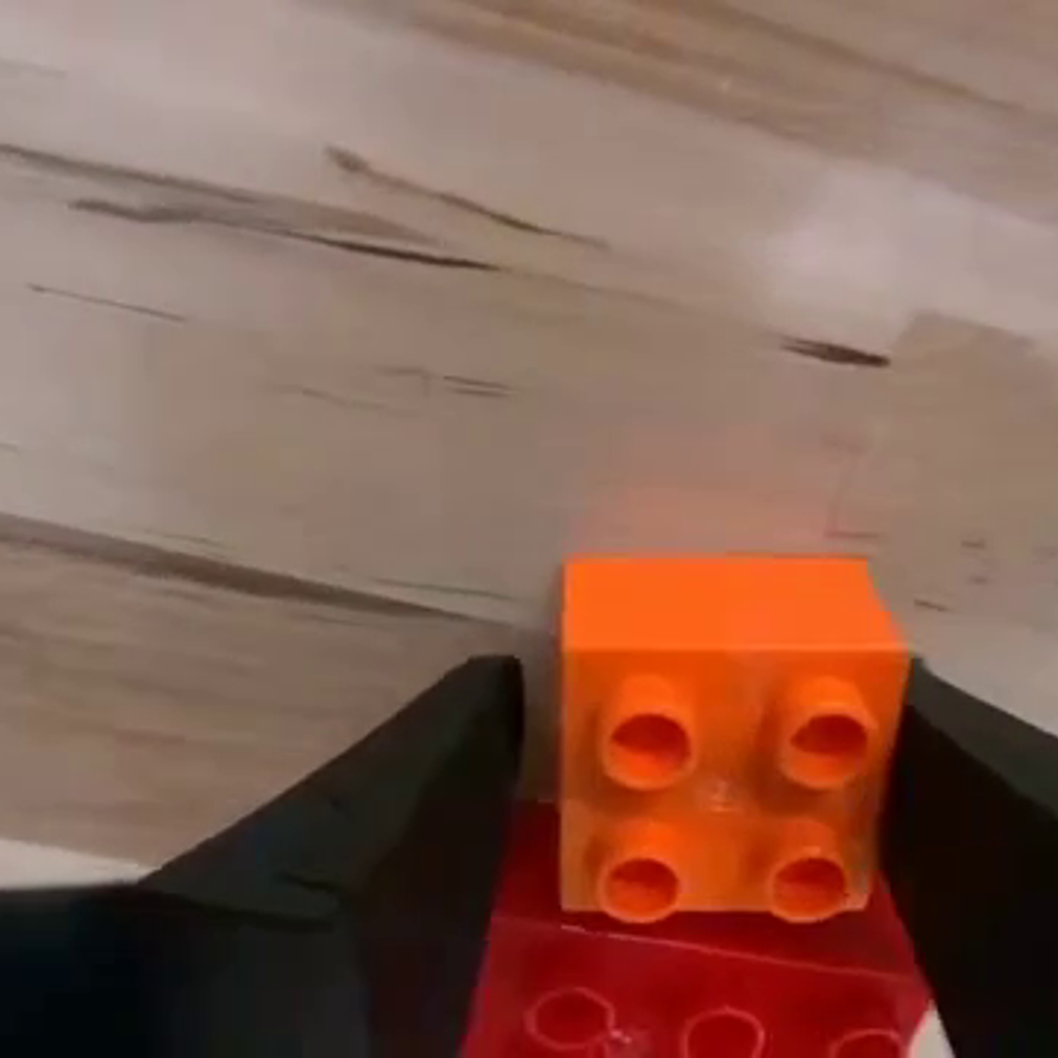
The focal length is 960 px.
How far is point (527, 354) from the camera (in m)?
0.097
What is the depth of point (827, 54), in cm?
8.7
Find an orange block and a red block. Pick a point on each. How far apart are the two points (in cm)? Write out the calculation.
Orange block: pixel (733, 671), depth ≈ 8.7 cm
Red block: pixel (697, 985), depth ≈ 10.4 cm
Gap in the image plane ≈ 3.7 cm
Depth gap = 10.4 − 8.7 = 1.7 cm
Distance = √(gap in the image plane² + depth gap²) = √(3.7² + 1.7²) = 4.1 cm
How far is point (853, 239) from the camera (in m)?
0.094
